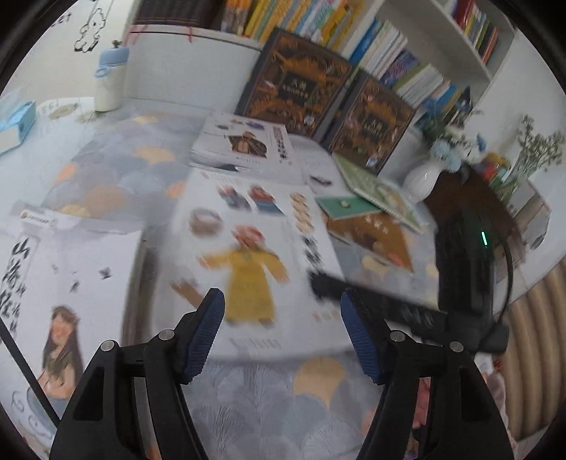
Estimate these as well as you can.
> How far does the stacked books at pixel (244, 145) lie from the point of view of this shot, in centimetres? Round it.
About 34 cm
> How far does the point at (221, 76) lie from the point of view of this shot, in centimetres? Round it.
About 37 cm
> How far does the point at (95, 253) lie from the point of view of this shot, in centimetres? Round it.
About 12 cm
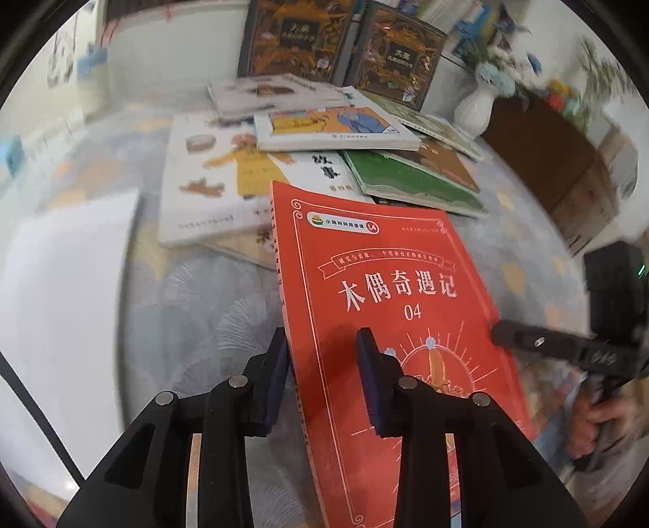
> How far does the thin red book at pixel (384, 264) lie from the point of view of this shot, in centimetres? Round it.
About 16 cm
> How far does the point at (185, 225) lie from the point of view of this shot, in centimetres? Round it.
About 15 cm
> How far does the green book at pixel (410, 178) lie from the point of view of this shot, in centimetres? Round it.
About 23 cm
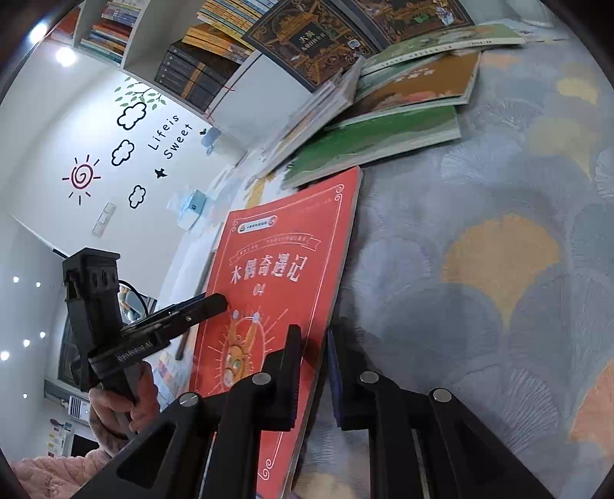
> How far does the point at (426, 162) lie from the point of view of this shot, in centimetres? Round it.
About 13 cm
> How far does the patterned rug at pixel (499, 268) lie from the point of view of this shot, in centimetres? Round it.
About 8 cm
> How far does the red book at pixel (287, 238) lie from the point of view of this shot, in centimetres? Round it.
About 18 cm
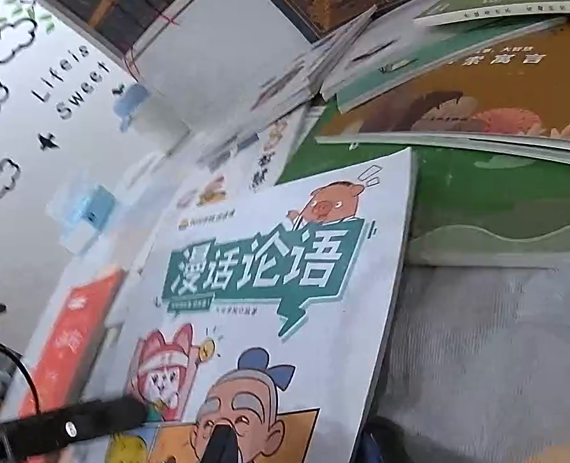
> How far does the point at (268, 395) lie from the point of view of this shot, in centimetres? Round it.
About 13 cm
> How far does the teal title banner at pixel (289, 280) lie from the point of view of this shot, in centimetres? Round it.
About 16 cm
> How far does the point at (43, 310) lie from the point of view of this shot, in centimetres? Round it.
About 143 cm
